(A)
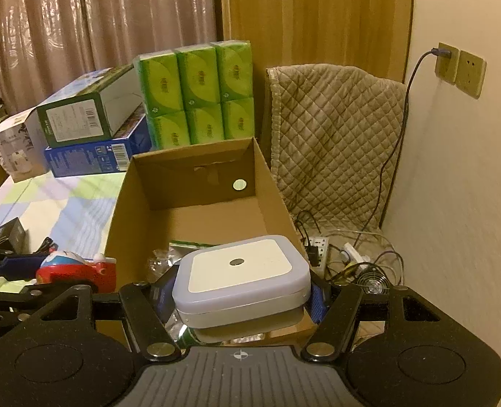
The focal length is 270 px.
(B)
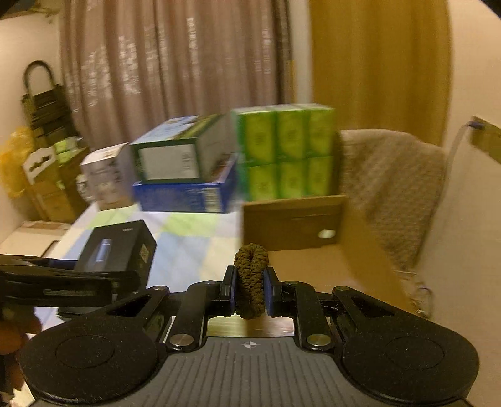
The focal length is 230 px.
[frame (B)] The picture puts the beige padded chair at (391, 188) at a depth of 25.9 inches.
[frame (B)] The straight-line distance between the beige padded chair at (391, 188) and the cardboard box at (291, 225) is 17.3 inches.
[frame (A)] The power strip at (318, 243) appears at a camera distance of 32.2 inches.
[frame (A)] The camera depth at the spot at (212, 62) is 20.4 inches.
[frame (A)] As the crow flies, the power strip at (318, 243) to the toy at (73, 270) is 29.5 inches.
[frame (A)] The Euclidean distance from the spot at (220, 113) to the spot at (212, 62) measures 4.9 inches.
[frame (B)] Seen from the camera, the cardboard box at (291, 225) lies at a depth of 18.2 inches.
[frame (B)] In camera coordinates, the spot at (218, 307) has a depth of 3.5 inches.
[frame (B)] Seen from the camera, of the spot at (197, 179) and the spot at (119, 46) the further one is the spot at (119, 46).
